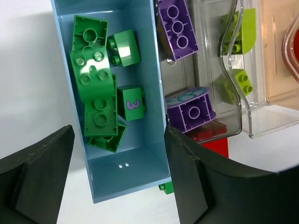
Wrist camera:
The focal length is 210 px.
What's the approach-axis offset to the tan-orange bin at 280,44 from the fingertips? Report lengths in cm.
about 16.2 cm
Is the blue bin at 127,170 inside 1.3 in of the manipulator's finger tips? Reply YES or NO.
NO
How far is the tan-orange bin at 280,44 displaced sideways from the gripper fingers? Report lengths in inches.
8.5 in right
